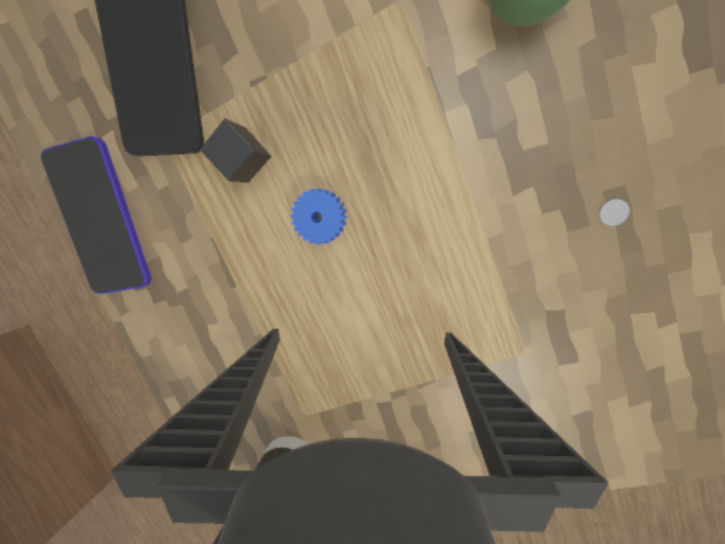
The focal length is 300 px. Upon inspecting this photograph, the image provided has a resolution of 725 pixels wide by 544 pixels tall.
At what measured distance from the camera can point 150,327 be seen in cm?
31.3

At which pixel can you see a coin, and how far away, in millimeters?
(613,211), 223 millimeters

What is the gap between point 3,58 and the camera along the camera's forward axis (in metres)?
0.27

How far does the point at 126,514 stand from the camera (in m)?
1.51

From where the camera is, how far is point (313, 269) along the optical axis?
0.27 metres

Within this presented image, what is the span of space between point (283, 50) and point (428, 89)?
4.57 inches

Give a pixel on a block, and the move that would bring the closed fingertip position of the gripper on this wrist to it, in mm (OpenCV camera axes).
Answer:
(235, 152), offset (-94, -127, 50)

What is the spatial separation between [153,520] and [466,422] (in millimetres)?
1989

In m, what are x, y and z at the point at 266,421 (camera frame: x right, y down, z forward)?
(-0.101, 0.159, 0.319)

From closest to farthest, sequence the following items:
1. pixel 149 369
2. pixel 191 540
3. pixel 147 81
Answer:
pixel 147 81 → pixel 149 369 → pixel 191 540

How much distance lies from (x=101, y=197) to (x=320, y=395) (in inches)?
10.94

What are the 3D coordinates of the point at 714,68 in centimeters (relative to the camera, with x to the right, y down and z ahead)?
(23.1, -13.3, 19.7)

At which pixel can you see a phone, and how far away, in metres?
[152, 75], 0.244 metres

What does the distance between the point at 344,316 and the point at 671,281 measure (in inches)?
10.23

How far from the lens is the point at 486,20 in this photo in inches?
8.24

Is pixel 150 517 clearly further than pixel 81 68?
Yes

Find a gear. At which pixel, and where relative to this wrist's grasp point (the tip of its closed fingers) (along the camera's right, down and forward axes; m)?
(310, 218), offset (-0.042, -0.080, 0.070)

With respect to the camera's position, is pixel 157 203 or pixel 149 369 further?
pixel 149 369

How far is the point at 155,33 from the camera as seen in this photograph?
0.773 feet

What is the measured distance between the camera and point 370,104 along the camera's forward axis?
9.14 inches

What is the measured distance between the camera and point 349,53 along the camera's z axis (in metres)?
0.23
